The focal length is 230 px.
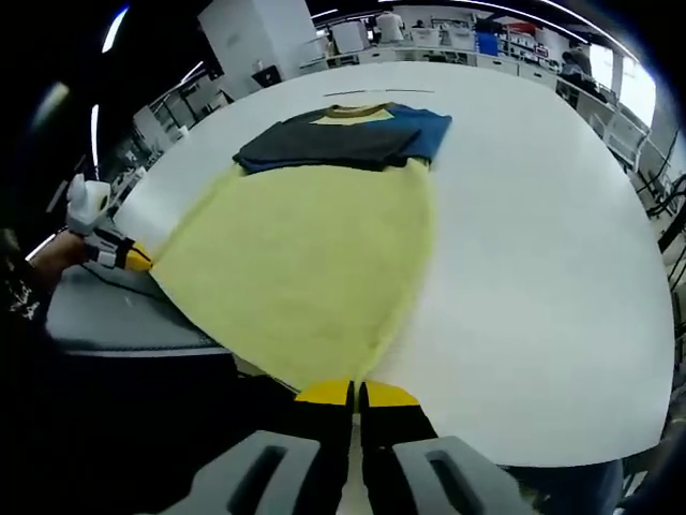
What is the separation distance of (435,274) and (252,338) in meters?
0.139

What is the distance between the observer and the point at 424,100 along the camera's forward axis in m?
0.319

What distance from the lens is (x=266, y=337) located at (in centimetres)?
14.8

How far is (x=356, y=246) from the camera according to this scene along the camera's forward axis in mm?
169

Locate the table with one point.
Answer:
(557, 267)

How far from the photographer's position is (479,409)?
0.330 feet

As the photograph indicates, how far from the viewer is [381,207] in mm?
185

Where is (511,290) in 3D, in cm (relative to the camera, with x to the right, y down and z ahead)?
(11.0, 1.0, 12.9)

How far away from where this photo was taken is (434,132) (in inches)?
9.27

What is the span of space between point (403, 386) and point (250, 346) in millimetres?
109

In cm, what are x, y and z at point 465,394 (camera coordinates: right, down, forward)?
(6.5, 6.9, 10.8)

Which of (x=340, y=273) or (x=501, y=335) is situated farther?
(x=340, y=273)

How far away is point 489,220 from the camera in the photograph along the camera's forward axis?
0.526 ft

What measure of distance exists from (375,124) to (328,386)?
326 mm

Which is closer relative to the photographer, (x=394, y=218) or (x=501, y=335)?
(x=501, y=335)

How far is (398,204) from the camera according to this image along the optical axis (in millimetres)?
182

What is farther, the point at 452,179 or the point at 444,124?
the point at 444,124

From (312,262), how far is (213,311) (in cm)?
10.2
